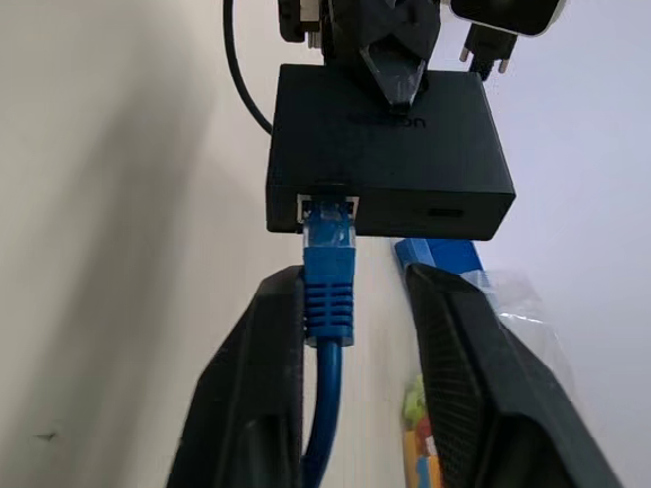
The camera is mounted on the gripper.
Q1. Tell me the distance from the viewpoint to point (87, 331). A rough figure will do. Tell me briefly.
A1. Looks like 12 centimeters.

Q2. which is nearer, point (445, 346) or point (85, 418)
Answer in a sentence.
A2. Point (445, 346) is nearer.

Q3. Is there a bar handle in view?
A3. no

